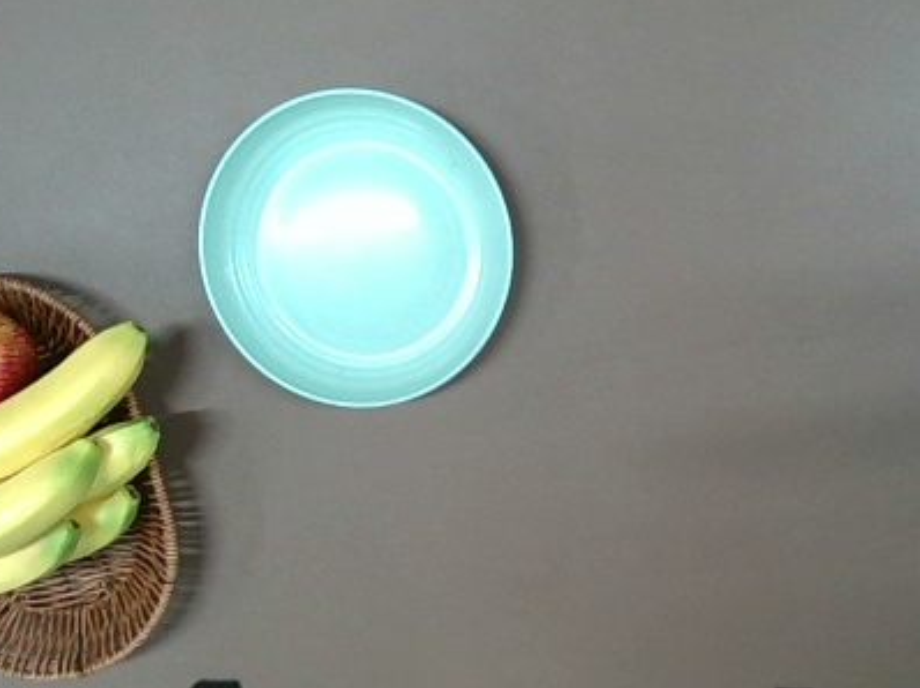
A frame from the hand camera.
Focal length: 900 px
From this view, does the plate near x=354, y=232 appear wider than 40 centimeters?
Nope.
If you start at the plate near x=354, y=232 and move toward the wicker basket near x=77, y=622 in the picture, do you go down or up?
Down.
To end up at the wicker basket near x=77, y=622, should the plate near x=354, y=232 be nudged left or right?
Left.
